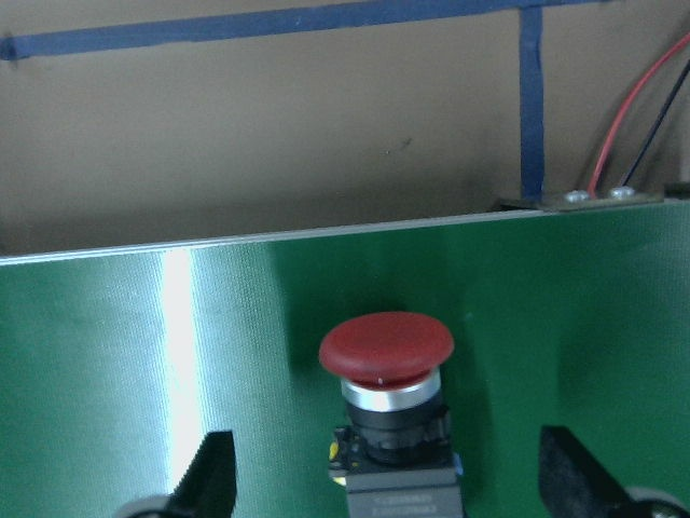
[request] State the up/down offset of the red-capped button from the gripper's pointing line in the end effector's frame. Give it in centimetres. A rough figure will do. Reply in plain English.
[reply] To line the gripper up with the red-capped button in its own frame, it must move 3 cm up.
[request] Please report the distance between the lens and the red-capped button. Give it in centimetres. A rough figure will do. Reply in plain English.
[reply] The red-capped button sits 14 cm from the camera.
